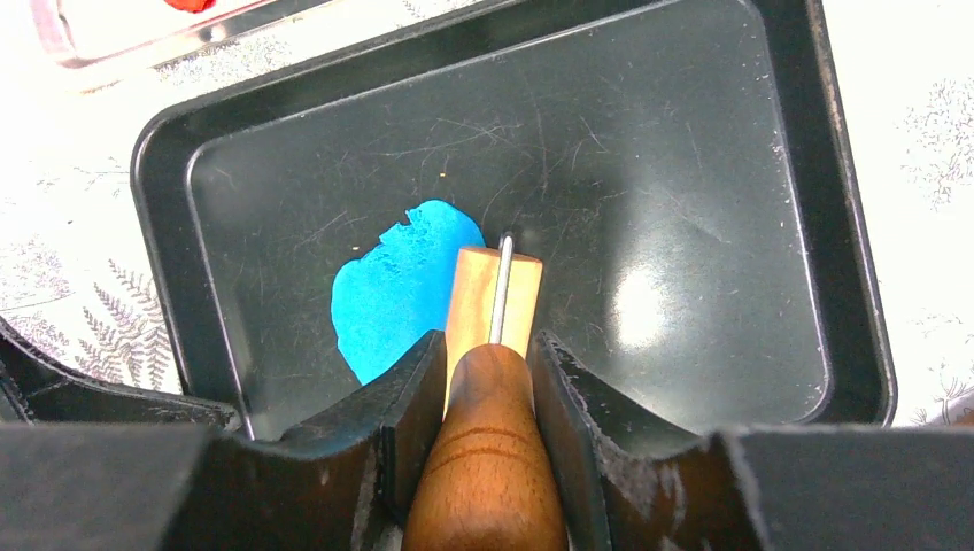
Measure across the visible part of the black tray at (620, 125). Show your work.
True size ≈ 35.8 cm
Edge pixels: (141, 223), (861, 211)
Apparent size = √((861 − 141)² + (223 − 211)²) = 720 px
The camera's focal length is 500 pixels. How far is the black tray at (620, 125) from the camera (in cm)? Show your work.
Distance from the camera = focal length × true size ÷ apparent size = 500 × 35.8 ÷ 720 = 24.9 cm
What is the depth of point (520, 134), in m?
0.250
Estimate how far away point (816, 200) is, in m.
0.224
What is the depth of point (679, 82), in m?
0.235
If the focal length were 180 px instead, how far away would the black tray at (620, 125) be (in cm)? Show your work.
Distance from the camera = focal length × true size ÷ apparent size = 180 × 35.8 ÷ 720 = 8.9 cm
